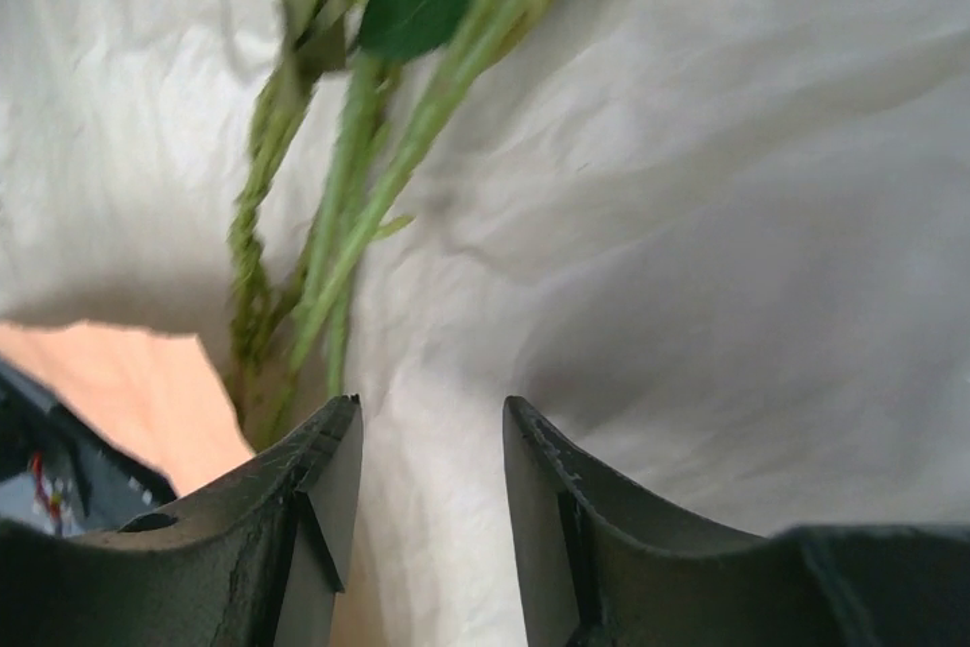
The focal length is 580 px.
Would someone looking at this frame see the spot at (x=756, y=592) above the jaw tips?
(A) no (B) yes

A

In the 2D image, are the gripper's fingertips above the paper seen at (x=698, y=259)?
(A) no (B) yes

A

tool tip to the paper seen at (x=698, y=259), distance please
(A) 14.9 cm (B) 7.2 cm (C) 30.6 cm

B

